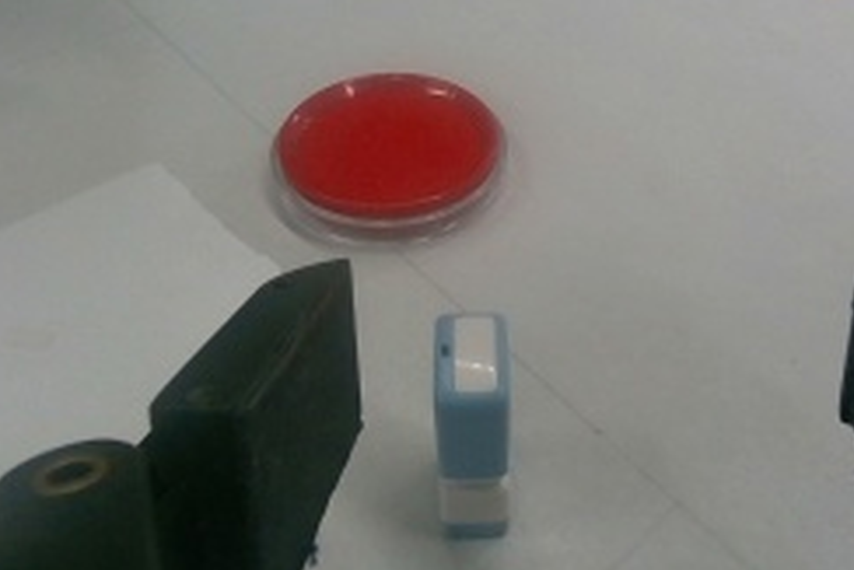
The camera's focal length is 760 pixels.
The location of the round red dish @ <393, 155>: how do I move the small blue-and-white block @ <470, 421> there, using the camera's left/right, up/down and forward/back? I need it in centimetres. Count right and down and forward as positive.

(-3.6, -6.8, +11.4)

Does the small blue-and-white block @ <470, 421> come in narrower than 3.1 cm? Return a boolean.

True

